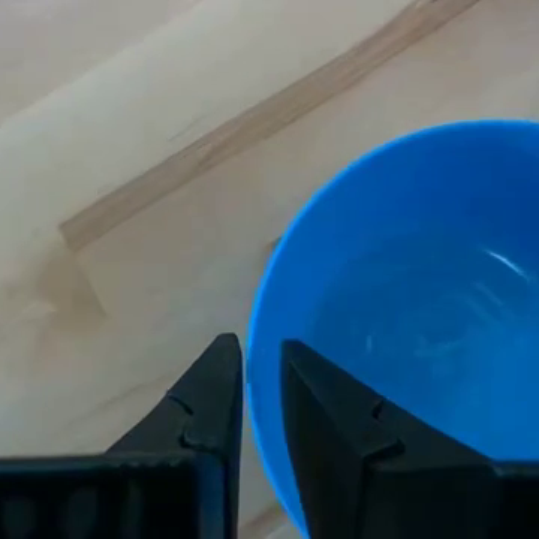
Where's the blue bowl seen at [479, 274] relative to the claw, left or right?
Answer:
Right.
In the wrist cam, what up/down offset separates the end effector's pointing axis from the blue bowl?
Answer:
Up by 0.1 in.
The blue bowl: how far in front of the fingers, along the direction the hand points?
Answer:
1.9 in.
